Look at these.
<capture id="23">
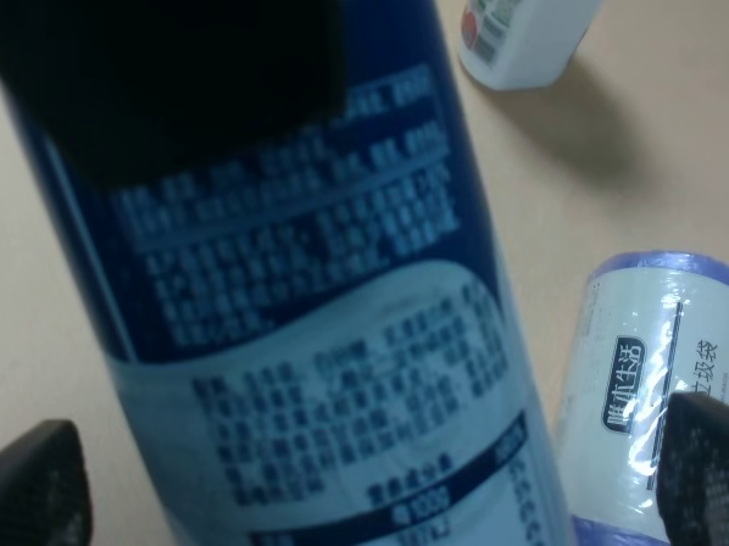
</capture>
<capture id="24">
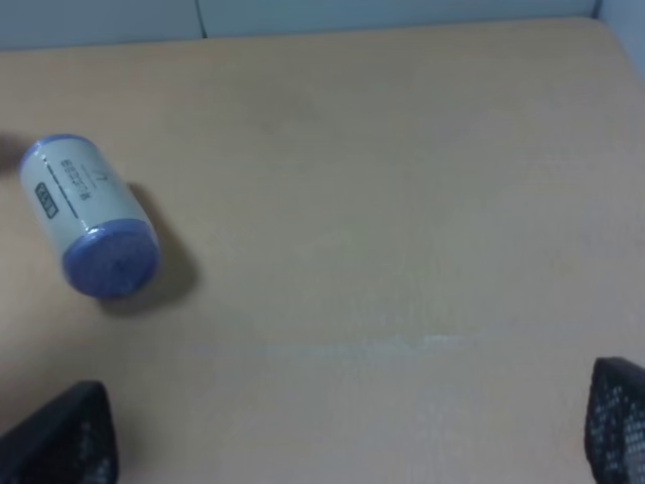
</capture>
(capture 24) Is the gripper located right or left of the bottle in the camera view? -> Right
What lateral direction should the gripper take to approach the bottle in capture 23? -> Right
